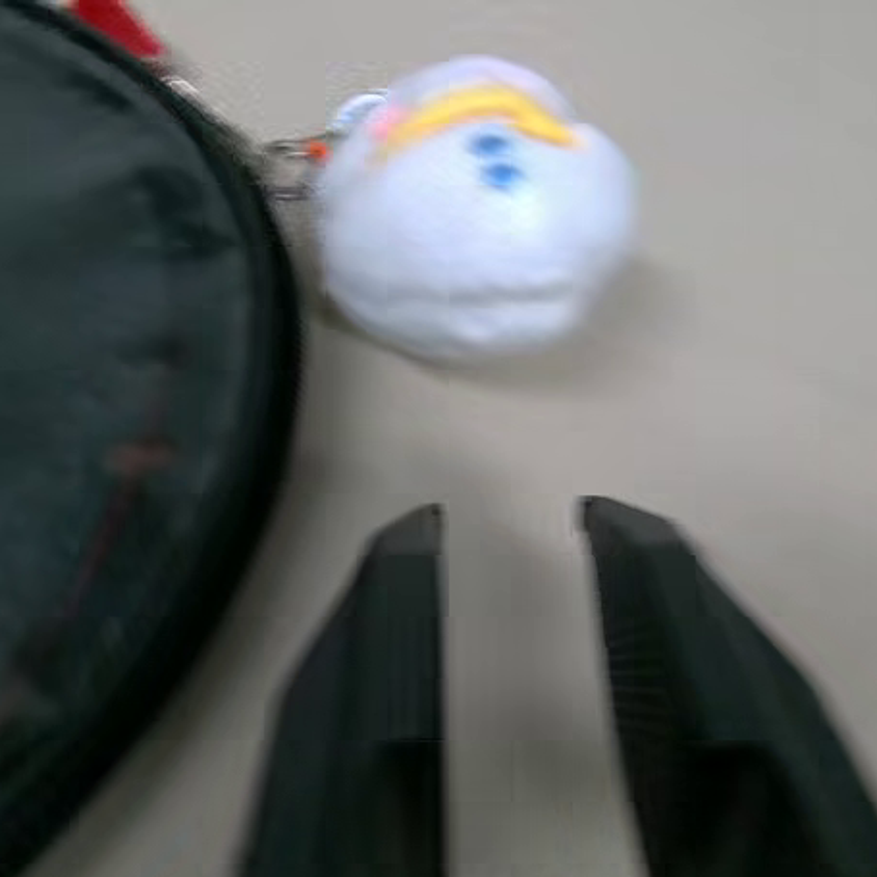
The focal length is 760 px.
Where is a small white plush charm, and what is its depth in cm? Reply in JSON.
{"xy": [477, 207], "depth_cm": 14.1}
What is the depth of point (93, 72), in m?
0.171
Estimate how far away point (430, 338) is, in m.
0.154
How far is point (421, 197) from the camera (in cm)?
14.3
